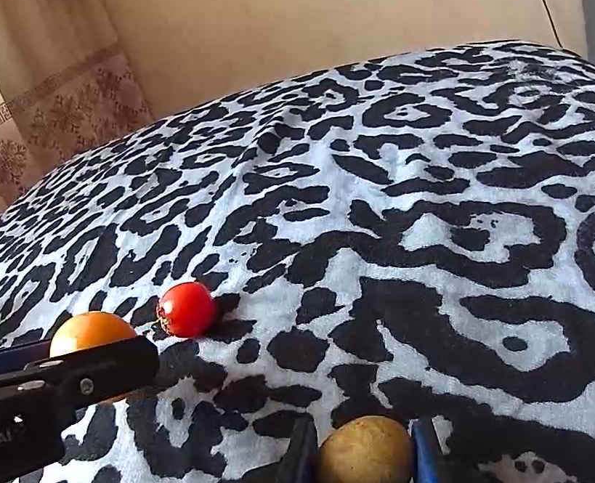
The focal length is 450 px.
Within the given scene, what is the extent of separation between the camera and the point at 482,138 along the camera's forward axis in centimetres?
26.3

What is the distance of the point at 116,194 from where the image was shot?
1.314 feet

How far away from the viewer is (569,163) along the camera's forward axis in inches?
8.49

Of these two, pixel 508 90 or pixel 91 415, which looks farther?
pixel 508 90

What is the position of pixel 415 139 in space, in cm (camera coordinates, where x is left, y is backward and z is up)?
(-7.5, -28.2, 6.9)

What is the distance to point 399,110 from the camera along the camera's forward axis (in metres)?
0.334

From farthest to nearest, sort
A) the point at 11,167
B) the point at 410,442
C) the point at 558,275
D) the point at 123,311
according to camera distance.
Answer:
the point at 11,167, the point at 123,311, the point at 558,275, the point at 410,442

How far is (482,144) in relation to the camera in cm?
25.7

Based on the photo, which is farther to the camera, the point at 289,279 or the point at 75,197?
the point at 75,197

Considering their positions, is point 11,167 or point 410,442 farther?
point 11,167

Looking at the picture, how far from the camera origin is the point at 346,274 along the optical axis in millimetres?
204

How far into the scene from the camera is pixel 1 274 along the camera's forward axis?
0.374 meters

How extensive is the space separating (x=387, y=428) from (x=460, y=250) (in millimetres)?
111

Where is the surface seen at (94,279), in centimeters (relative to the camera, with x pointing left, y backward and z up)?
(14.2, -28.9, -2.2)

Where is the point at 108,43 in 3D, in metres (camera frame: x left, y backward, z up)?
(0.734, -1.490, 0.775)

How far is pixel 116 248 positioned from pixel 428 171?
21.6 centimetres

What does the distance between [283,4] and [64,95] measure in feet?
2.594

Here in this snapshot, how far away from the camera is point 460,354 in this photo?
151 millimetres

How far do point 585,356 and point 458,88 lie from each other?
272 mm

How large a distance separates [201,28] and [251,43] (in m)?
0.198

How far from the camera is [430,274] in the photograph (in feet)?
0.610

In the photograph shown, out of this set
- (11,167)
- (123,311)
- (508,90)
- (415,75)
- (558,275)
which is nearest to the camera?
(558,275)

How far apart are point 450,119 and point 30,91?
1270mm
